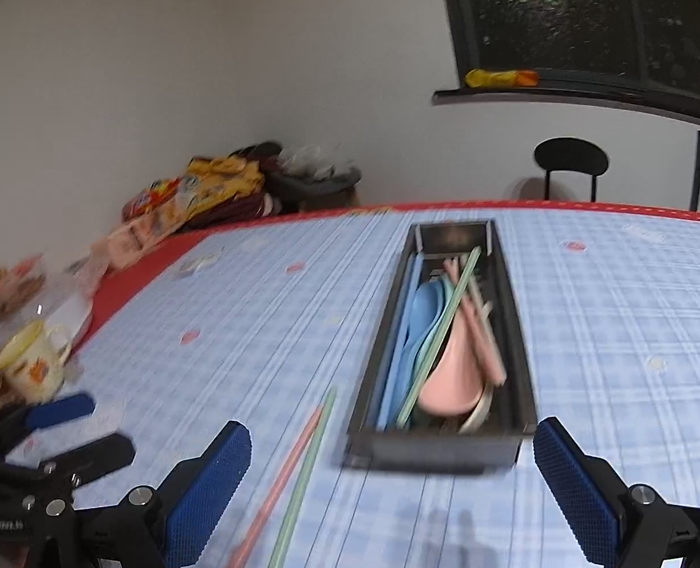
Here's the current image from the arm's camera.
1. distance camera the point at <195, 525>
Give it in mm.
66 millimeters.
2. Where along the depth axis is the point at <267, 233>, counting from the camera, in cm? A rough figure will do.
63 centimeters.
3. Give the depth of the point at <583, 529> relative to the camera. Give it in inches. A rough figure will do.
2 inches.
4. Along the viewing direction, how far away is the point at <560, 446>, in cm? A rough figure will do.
8 centimeters.
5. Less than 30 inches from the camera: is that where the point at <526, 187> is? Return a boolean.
False
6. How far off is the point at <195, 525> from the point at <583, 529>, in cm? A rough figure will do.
10 centimeters.
